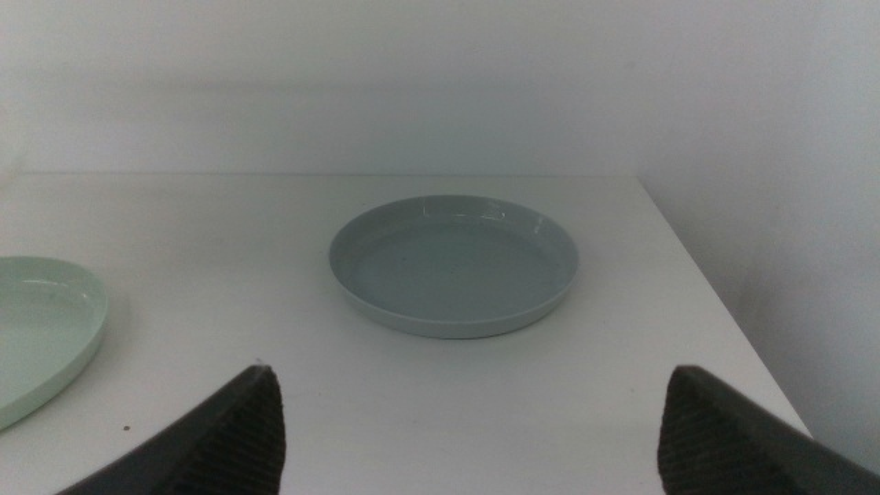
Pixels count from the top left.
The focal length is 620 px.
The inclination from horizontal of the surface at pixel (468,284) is 2 deg.
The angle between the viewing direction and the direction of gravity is 60 deg.
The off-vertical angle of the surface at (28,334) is 83 deg.
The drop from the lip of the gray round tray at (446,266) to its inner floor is 0.7 in.
